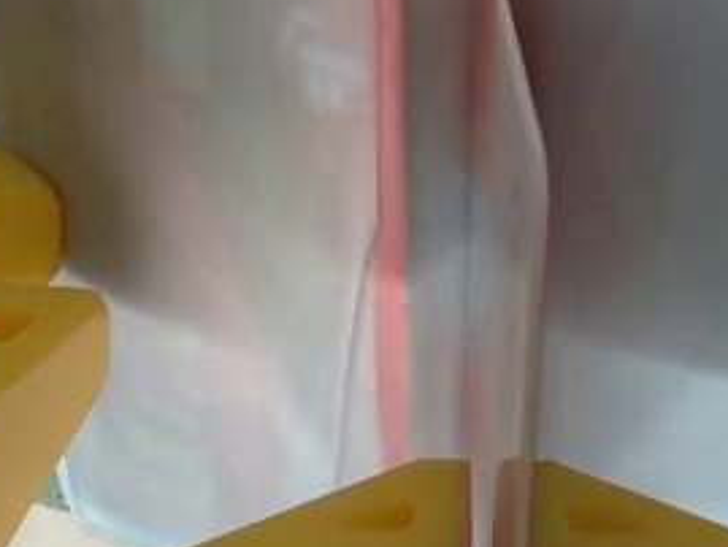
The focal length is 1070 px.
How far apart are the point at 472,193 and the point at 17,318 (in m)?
0.049

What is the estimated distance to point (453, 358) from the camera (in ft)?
0.423

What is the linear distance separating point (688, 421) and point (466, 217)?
0.038 meters

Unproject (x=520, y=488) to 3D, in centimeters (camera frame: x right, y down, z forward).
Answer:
(1.2, 1.6, 8.4)

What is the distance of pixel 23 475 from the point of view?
11.6cm

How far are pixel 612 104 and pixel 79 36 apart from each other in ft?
0.216

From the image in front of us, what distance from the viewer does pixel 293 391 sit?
0.476 feet

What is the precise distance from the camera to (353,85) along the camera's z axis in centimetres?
11.6

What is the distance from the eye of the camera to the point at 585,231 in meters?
0.120

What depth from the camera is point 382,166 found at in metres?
0.120

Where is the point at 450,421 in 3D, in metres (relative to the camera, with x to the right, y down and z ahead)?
(0.011, 0.018, 0.134)

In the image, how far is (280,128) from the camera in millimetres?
124

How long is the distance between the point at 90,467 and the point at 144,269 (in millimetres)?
43

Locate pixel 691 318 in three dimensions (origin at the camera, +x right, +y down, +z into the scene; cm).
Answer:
(3.8, 0.5, 12.1)

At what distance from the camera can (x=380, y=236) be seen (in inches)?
4.91

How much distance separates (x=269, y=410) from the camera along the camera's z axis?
0.150m

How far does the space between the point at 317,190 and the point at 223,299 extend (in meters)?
0.024

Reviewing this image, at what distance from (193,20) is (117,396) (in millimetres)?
63
